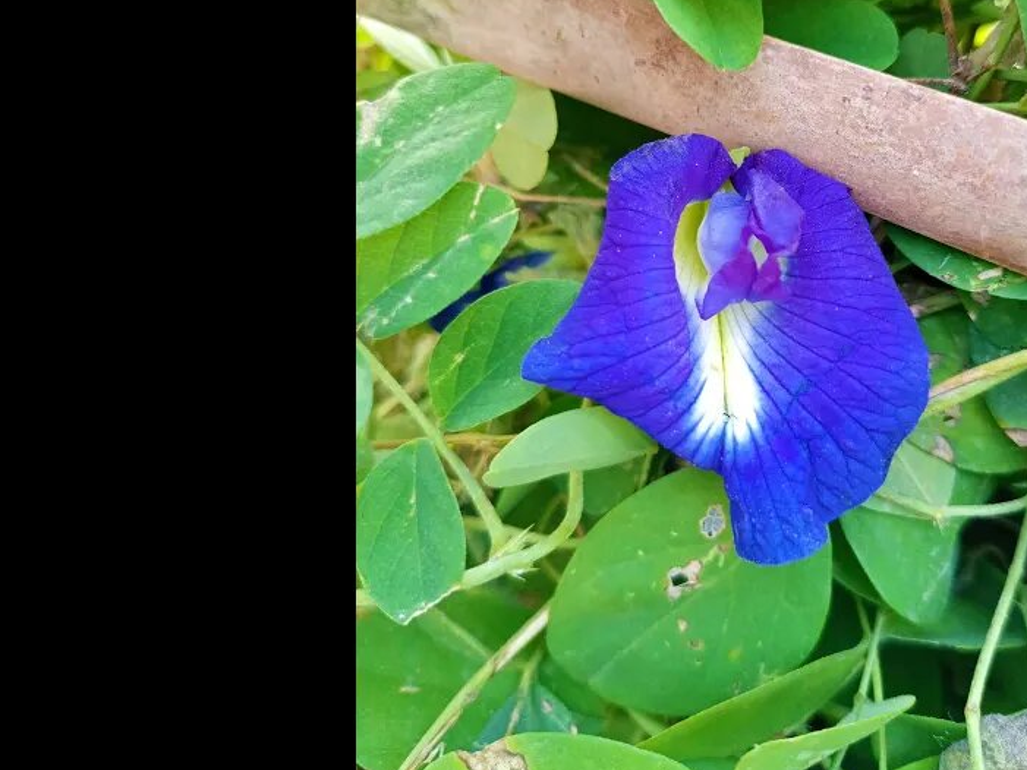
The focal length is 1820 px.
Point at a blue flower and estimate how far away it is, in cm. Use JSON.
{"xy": [744, 335], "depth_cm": 21.4}
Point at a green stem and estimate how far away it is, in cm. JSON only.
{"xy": [438, 445], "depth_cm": 22.0}
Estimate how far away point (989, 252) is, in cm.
21.8
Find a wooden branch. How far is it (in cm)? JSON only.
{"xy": [765, 104], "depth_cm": 22.1}
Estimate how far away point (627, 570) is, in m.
0.22
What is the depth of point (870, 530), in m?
0.22
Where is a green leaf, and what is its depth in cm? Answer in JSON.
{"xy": [681, 605], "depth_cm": 21.9}
